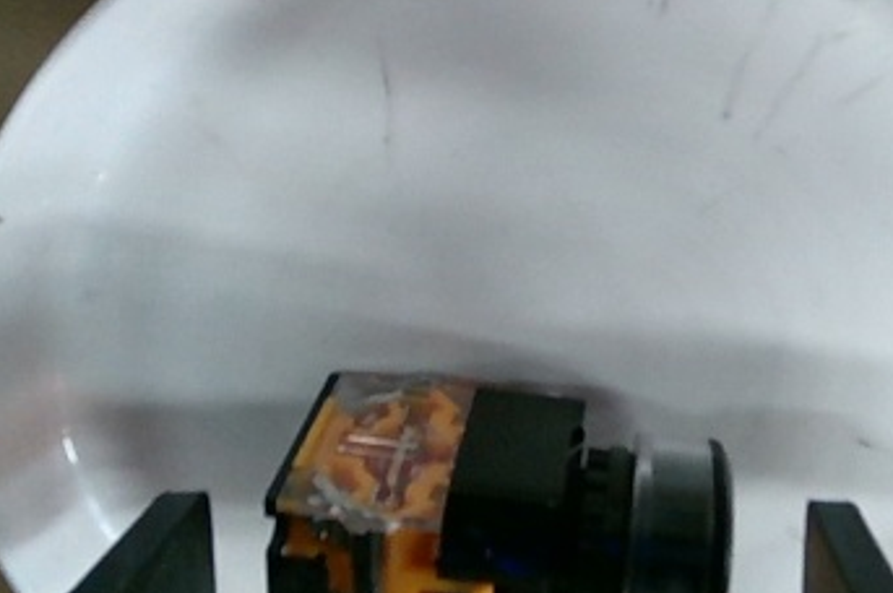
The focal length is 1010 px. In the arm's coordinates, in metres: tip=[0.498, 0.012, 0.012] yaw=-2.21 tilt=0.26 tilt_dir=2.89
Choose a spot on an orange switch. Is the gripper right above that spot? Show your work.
Orange switch: pixel (488, 521)
Where the gripper would land: (518, 524)
Offset right in the image ≈ -0.004 m
Offset up in the image ≈ 0.014 m
Image right, in the arm's axes = (cos(yaw), sin(yaw)) = (cos(-2.21), sin(-2.21)) = (-0.597, -0.803)
Image up, in the arm's axes = (-sin(yaw), cos(yaw)) = (0.803, -0.597)
Move = offset right × image right + offset up × image up = -0.004 × (-0.597, -0.803) + 0.014 × (0.803, -0.597) = (0.014, -0.005) m
New position = tip + move = (0.498, 0.012) + (0.014, -0.005) = (0.512, 0.007) m
Length of the move = √(0.014² + (-0.005)²) = 0.015 m
Lined up (within 0.02 m)? 0.015 < 0.02, so yes
